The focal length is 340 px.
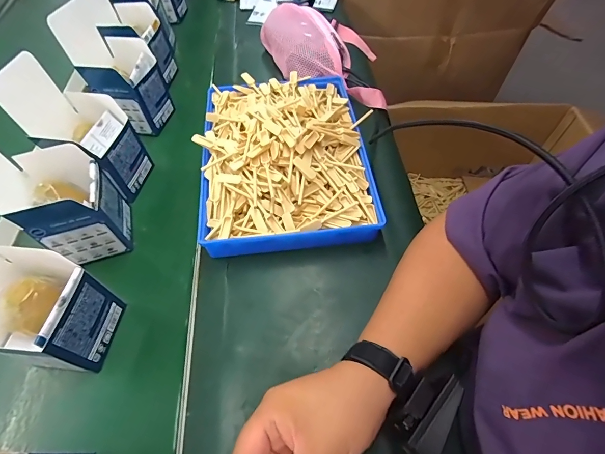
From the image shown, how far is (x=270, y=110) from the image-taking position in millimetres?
483

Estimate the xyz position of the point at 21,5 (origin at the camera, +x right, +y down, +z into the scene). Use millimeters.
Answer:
(-735, -578, 883)

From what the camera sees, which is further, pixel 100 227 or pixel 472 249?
pixel 100 227

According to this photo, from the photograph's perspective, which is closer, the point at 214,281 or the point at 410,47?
the point at 214,281

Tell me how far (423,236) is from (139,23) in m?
0.647

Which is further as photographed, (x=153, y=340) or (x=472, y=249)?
(x=153, y=340)

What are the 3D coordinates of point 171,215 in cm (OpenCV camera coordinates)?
(-23.2, -2.0, 60.0)

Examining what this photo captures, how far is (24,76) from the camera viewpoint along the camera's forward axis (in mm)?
408

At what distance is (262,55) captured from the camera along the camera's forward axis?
0.708 meters

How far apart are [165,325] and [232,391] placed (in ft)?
0.430

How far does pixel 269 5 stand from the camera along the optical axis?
2.661ft

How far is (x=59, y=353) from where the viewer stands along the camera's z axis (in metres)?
0.318

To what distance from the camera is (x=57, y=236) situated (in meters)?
0.397

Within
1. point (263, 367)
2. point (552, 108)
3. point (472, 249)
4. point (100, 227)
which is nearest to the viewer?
point (472, 249)

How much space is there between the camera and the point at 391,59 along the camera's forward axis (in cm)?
103.3

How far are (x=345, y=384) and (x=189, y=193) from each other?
0.495m

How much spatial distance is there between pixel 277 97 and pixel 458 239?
363 millimetres

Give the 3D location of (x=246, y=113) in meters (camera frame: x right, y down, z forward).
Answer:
(-0.085, -0.170, 0.508)

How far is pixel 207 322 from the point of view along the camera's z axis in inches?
15.21

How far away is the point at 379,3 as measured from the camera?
907mm

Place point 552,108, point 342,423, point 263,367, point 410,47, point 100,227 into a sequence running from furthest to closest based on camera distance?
point 410,47 → point 552,108 → point 100,227 → point 263,367 → point 342,423

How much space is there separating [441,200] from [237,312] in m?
0.821

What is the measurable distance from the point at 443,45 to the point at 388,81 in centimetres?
18.5
